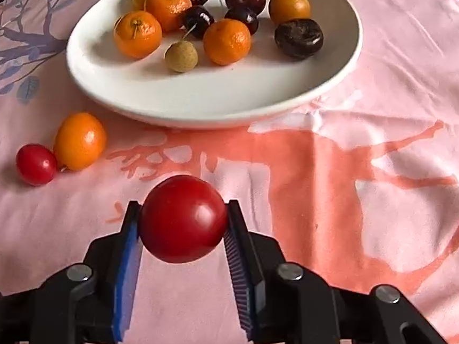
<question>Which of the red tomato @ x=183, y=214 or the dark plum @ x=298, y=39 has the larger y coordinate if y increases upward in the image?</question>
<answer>The dark plum.</answer>
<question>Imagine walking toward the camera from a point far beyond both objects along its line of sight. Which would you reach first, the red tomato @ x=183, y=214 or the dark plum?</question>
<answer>The dark plum.</answer>
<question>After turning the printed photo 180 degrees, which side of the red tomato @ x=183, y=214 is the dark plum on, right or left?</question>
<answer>Left.</answer>
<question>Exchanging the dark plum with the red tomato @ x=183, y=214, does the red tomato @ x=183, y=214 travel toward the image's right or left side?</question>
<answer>Right.</answer>
